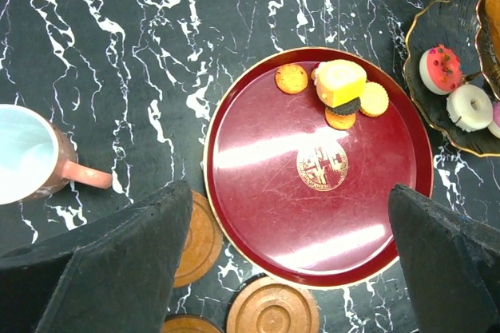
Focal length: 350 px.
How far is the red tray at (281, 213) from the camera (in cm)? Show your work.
Actual size ≈ 30.0 cm
Edges: (261, 268), (370, 63)
Size in pixels = √((370 - 261)² + (268 - 63)²) = 232 px
Depth = focal length × actual size / size in pixels = 350 × 30.0 / 232 = 45.3 cm
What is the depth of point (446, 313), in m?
0.092
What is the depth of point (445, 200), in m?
0.496
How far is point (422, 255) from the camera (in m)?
0.109
